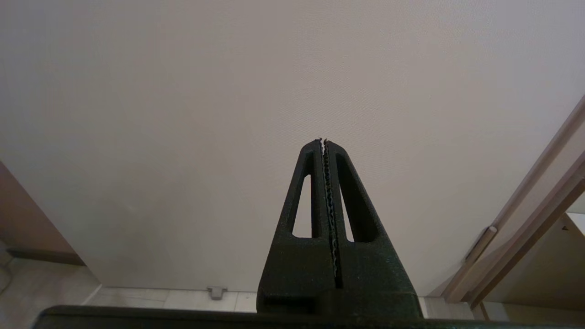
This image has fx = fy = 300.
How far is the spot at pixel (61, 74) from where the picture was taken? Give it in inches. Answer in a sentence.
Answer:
I'd say 16.7 inches.
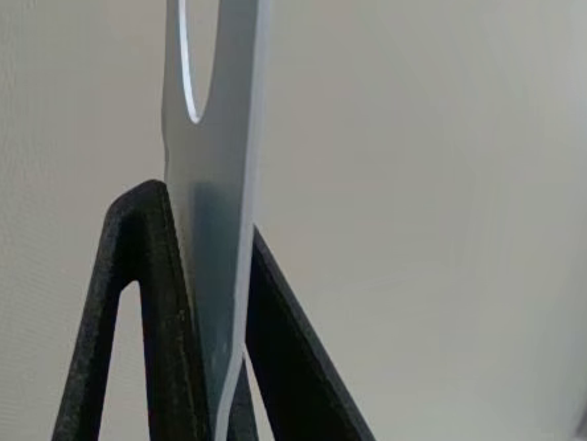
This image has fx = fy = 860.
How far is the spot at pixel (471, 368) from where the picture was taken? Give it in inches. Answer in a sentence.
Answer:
I'd say 30.3 inches.
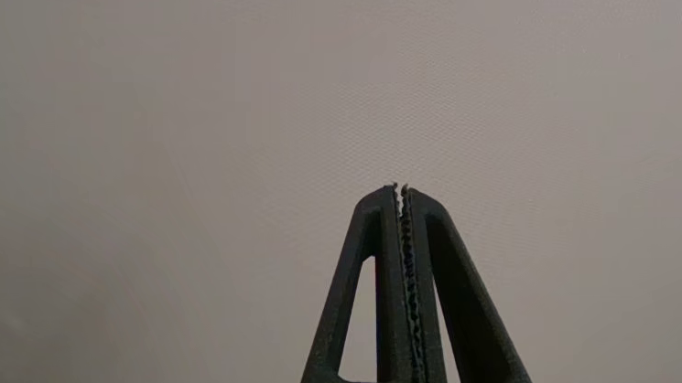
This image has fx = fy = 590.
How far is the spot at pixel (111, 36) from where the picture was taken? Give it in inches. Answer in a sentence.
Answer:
I'd say 16.5 inches.
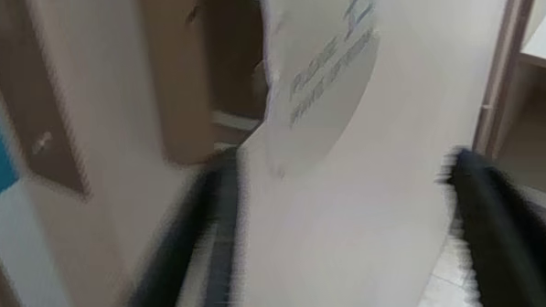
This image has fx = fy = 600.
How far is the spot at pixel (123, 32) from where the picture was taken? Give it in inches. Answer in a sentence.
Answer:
I'd say 7.5 inches.
